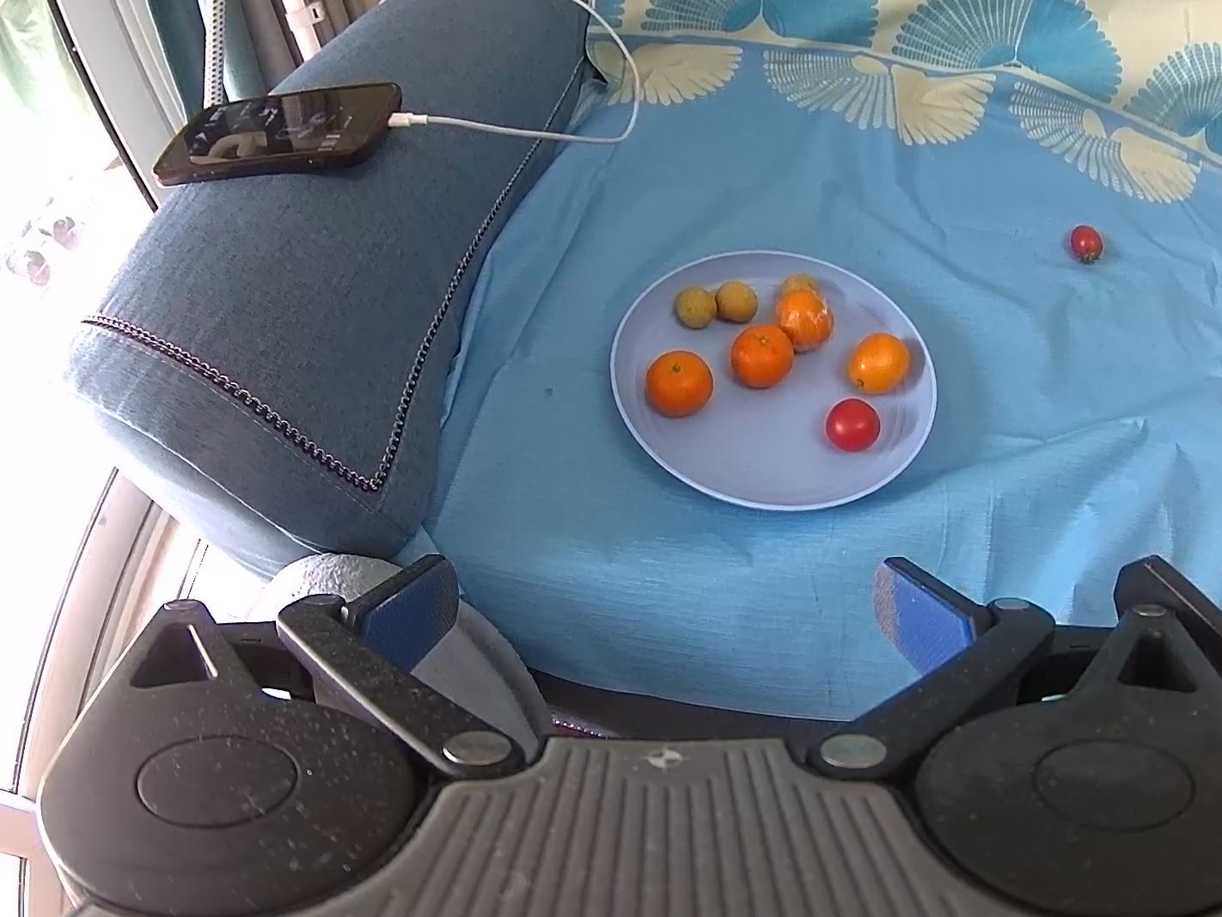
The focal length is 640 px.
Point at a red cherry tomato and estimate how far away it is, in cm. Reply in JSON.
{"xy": [852, 424], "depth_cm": 34.3}
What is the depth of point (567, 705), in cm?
31.3
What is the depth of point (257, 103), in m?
0.307
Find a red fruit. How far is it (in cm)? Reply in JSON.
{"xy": [1085, 246], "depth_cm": 43.8}
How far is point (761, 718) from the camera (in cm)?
29.1
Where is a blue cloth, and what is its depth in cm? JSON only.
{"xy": [1162, 397], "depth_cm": 36.8}
